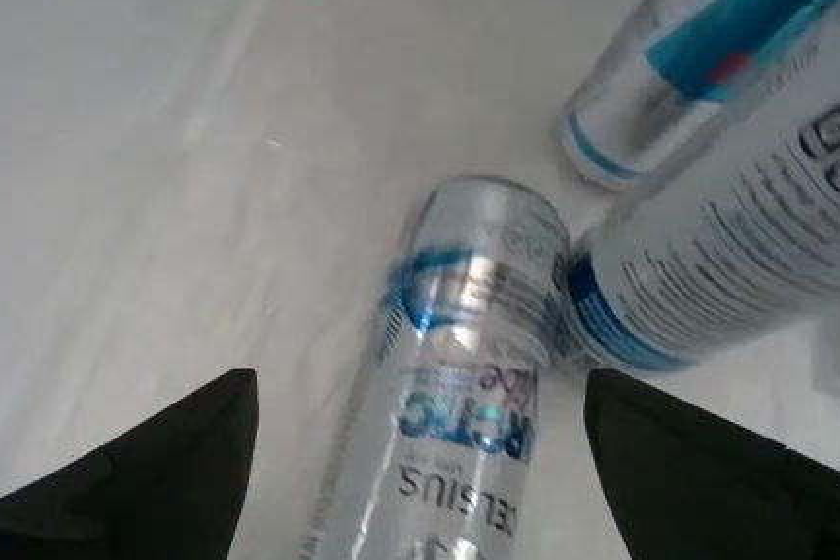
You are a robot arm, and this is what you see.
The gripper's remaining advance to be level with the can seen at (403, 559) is 2.1 cm.
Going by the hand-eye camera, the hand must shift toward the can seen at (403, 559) down.
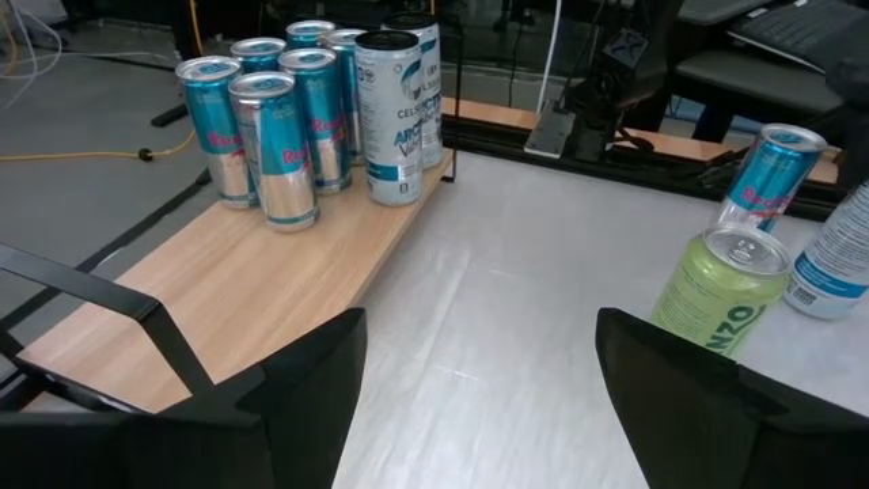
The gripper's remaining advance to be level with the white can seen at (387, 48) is 29.1 cm.
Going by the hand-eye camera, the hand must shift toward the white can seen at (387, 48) up.
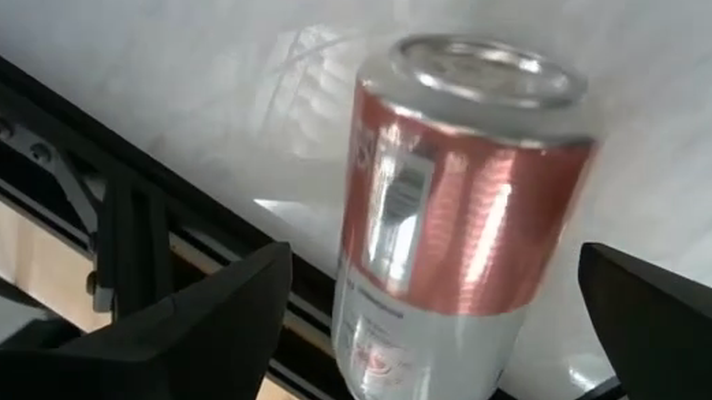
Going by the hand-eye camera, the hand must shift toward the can up.
